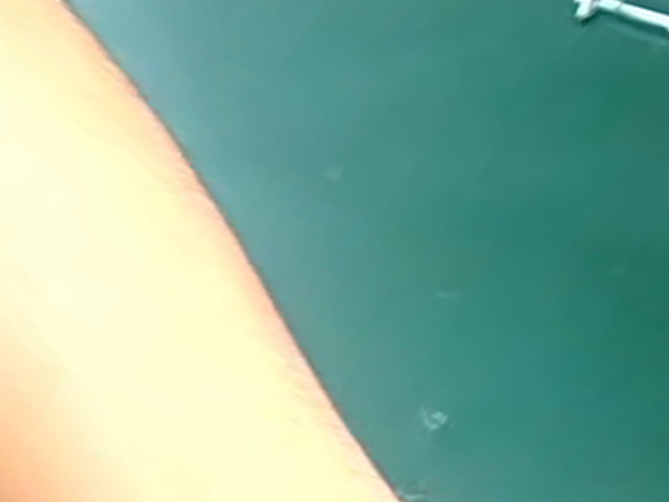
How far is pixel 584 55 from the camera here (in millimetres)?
351

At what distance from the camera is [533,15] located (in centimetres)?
36.5

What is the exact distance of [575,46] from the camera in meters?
0.35

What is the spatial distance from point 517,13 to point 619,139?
0.06 metres

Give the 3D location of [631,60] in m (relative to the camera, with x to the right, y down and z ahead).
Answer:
(0.081, -0.052, 0.351)

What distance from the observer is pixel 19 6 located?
0.25m

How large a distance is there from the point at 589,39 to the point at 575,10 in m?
0.01

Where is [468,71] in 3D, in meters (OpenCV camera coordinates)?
(0.037, -0.050, 0.352)

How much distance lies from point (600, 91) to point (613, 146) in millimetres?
21

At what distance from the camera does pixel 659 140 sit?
32.8 cm

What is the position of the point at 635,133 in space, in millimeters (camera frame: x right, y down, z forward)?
(77, -30, 330)

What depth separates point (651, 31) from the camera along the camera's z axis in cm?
35.9

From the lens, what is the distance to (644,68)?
0.35 metres

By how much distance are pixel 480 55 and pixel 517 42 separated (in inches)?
0.41

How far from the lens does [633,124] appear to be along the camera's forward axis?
332mm
